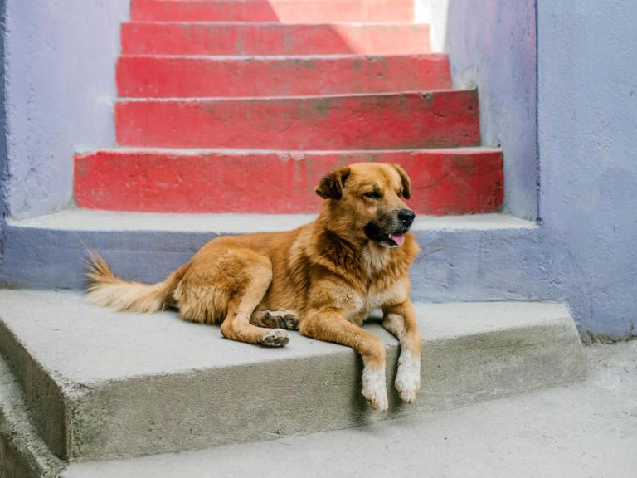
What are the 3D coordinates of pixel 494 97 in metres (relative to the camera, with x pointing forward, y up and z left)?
(4.35, 0.91, -1.13)

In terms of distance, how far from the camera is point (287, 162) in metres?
4.30

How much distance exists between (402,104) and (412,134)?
8.3 inches

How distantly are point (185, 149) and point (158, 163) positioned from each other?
35 cm

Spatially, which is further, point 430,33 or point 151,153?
point 430,33

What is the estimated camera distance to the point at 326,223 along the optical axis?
3221mm

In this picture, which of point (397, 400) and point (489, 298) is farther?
point (489, 298)

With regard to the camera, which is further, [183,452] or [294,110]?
[294,110]

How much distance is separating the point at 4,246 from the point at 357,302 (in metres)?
2.01

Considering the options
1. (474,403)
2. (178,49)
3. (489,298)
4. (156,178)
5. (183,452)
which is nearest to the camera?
(183,452)

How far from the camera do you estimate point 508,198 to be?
408 cm

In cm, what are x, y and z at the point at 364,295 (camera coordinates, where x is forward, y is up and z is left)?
(312, -26, -21)

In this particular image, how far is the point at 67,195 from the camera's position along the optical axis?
14.1 ft

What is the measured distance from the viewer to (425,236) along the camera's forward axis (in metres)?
3.64

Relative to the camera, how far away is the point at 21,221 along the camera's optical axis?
12.5 feet

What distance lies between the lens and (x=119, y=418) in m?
2.42

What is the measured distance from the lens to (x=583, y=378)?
11.1ft

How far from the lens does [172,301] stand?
3511 millimetres

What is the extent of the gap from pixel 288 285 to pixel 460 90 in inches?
89.9

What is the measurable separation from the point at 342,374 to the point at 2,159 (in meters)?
2.23

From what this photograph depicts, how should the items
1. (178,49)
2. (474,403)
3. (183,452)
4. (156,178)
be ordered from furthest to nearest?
1. (178,49)
2. (156,178)
3. (474,403)
4. (183,452)

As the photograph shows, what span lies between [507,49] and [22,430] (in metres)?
3.30

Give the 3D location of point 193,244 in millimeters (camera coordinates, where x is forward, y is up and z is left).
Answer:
(3713, -29, 677)
